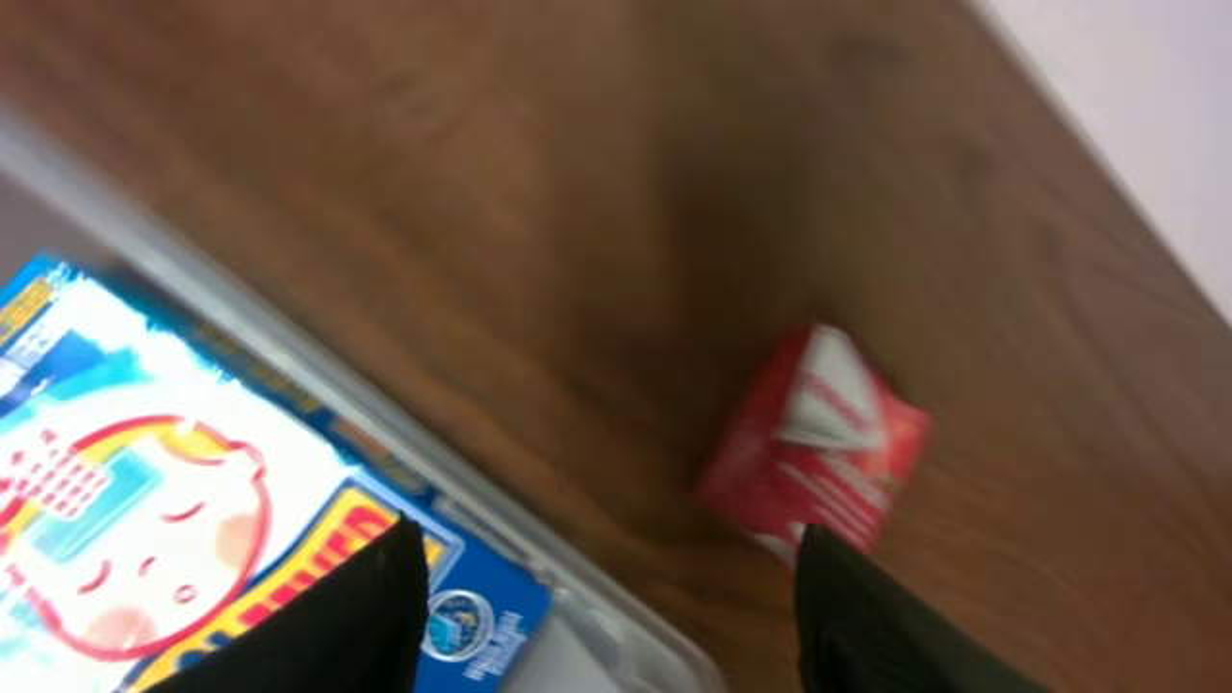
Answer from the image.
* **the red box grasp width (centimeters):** 7.3
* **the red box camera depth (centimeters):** 24.2
